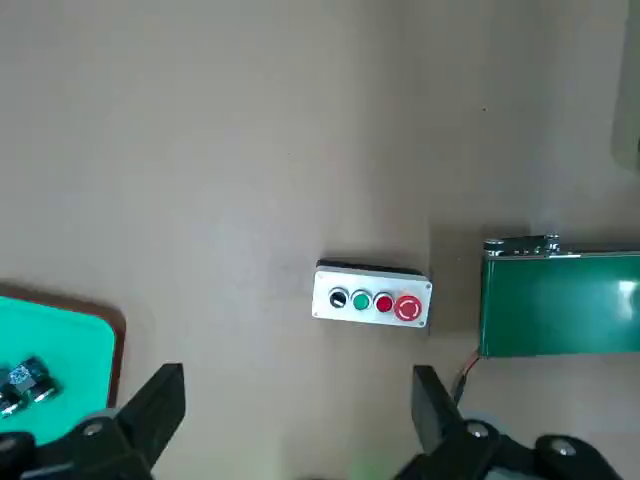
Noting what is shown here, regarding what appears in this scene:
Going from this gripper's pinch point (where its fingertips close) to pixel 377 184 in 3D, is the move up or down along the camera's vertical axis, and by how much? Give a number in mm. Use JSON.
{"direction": "up", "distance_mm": 145}

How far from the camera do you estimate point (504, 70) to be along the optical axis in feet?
1.85

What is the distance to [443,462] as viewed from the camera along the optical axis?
0.262 feet

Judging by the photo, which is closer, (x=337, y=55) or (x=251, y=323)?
(x=337, y=55)

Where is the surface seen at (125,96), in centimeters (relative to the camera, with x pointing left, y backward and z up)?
(29.0, -56.9, 22.1)

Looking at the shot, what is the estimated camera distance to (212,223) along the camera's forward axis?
0.61 m

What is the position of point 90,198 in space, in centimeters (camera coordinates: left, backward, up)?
(36.0, -60.0, 7.3)

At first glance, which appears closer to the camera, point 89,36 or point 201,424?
point 89,36

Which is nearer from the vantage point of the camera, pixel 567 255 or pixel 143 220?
pixel 567 255

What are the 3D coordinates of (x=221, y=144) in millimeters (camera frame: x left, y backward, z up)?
(151, -584, 152)

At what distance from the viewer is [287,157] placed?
23.16 inches

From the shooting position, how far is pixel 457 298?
2.082 feet

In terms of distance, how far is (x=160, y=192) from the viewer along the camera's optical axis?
0.60 metres

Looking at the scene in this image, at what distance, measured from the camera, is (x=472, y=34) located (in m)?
0.55

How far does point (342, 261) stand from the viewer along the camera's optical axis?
622mm

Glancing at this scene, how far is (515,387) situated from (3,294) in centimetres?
87.4

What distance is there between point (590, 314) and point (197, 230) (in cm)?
61.0

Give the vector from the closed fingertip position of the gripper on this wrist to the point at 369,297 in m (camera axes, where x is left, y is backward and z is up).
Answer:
(-0.077, -0.401, -0.024)

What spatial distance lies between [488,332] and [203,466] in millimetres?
550

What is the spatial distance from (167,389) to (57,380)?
687 millimetres

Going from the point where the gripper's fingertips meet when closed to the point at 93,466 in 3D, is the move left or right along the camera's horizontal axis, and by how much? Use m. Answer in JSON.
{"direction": "left", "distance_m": 0.039}

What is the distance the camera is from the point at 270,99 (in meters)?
0.57

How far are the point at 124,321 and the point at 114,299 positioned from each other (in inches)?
1.60

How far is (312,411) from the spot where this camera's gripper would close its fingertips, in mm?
572

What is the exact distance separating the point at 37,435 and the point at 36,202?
1.352 feet
